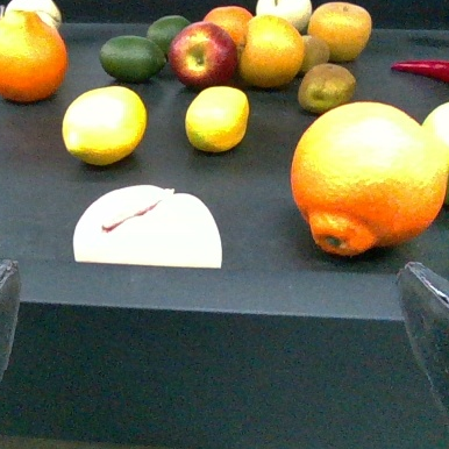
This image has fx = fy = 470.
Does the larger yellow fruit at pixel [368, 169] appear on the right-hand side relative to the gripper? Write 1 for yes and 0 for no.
1

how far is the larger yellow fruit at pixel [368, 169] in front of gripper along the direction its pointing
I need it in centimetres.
Estimated 15.0 centimetres.

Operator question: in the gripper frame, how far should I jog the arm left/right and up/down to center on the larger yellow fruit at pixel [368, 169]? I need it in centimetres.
It's 10.4 centimetres to the right and 5.6 centimetres down in the gripper's frame.

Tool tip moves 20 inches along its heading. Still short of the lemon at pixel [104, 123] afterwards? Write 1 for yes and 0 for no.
0

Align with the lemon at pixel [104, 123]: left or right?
Easy: left.

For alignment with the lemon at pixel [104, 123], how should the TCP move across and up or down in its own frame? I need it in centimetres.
The alignment correction needed for the lemon at pixel [104, 123] in the tool frame is 6.2 centimetres to the left and 8.7 centimetres down.

